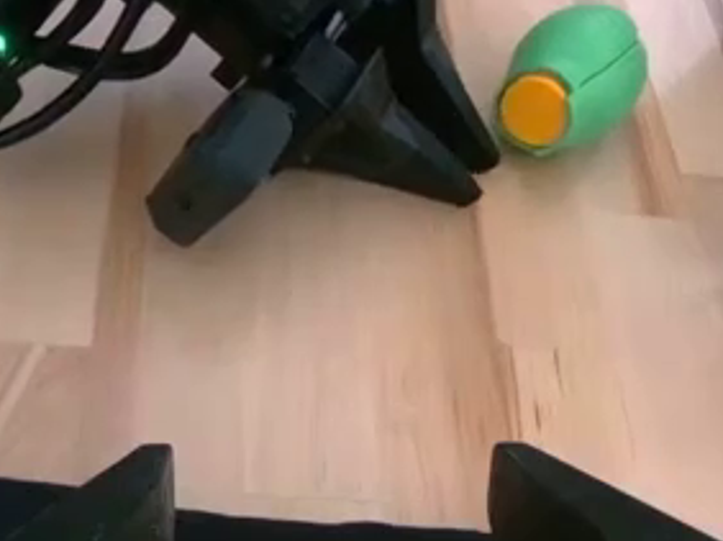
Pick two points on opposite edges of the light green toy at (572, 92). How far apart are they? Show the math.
True size ≈ 4.9 cm
Opposite edges: (548, 19), (589, 141)
Size in pixels = √((589 - 548)² + (141 - 19)²) = 129 px
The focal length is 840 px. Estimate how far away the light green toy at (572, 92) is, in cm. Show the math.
Distance from the camera = focal length × true size / size in pixels = 840 × 4.9 / 129 = 31.9 cm
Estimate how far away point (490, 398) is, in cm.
27.9
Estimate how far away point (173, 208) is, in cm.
26.1
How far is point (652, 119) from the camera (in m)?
0.362
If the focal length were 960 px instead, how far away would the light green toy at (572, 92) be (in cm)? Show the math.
Distance from the camera = focal length × true size / size in pixels = 960 × 4.9 / 129 = 36.5 cm
